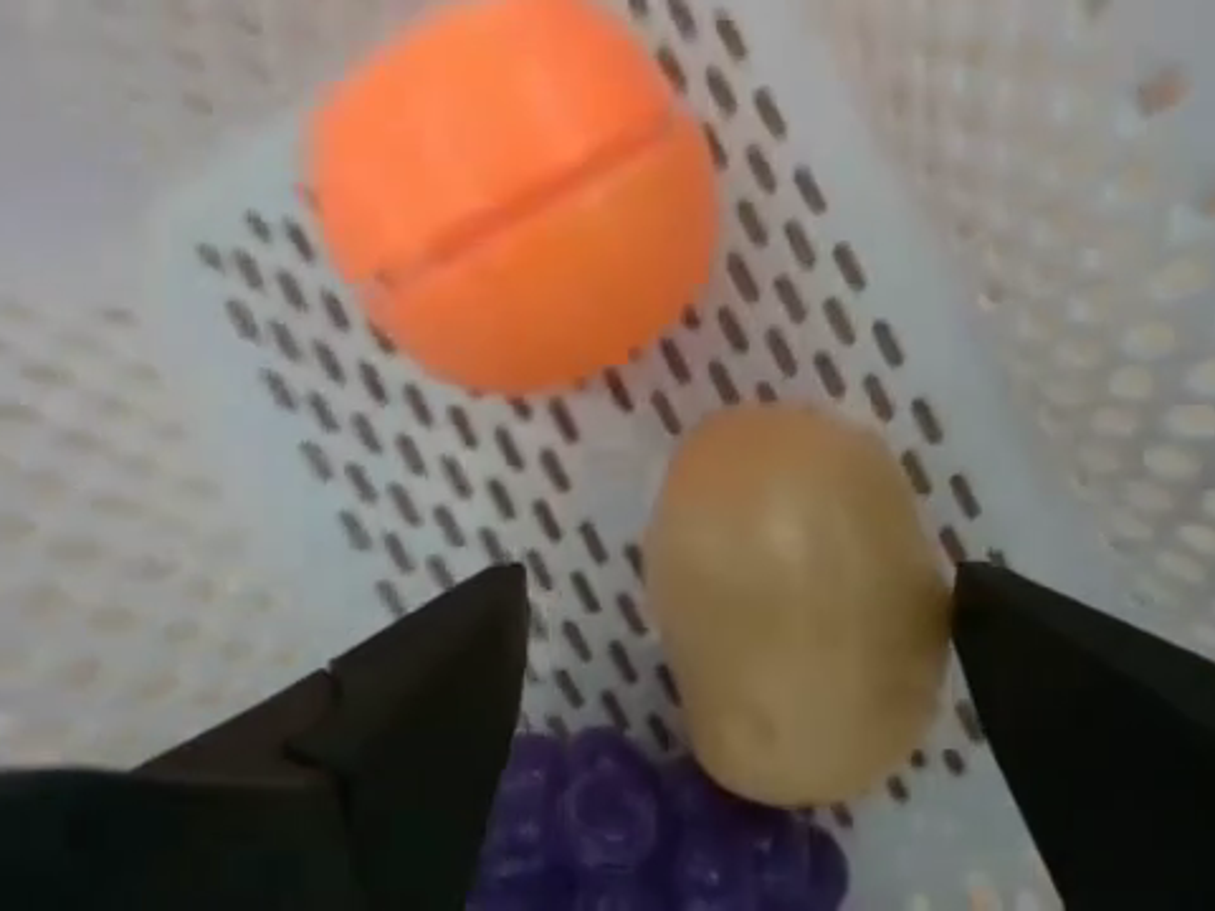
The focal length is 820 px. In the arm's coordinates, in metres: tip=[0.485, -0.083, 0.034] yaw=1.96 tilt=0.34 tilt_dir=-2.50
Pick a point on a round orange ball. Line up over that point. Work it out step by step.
Round orange ball: pixel (515, 188)
Spot straight below the gripper: (750, 606)
Error right in the picture ≈ -0.025 m
Error up in the picture ≈ 0.050 m
Picture right, in the arm's axes = (cos(yaw), sin(yaw)) = (cos(1.96), sin(1.96)) = (-0.379, 0.925)
Picture up, in the arm's axes = (-sin(yaw), cos(yaw)) = (-0.925, -0.379)
Move = error right · picture right + error up · picture up = -0.025 · (-0.379, 0.925) + 0.050 · (-0.925, -0.379) = (-0.037, -0.042) m
Goal = tip + move = (0.485, -0.083) + (-0.037, -0.042) = (0.448, -0.125) m
Length of the move = √((-0.037)² + (-0.042)²) = 0.056 m
Already lined up (within 0.02 m)? 0.056 ≥ 0.02, so no
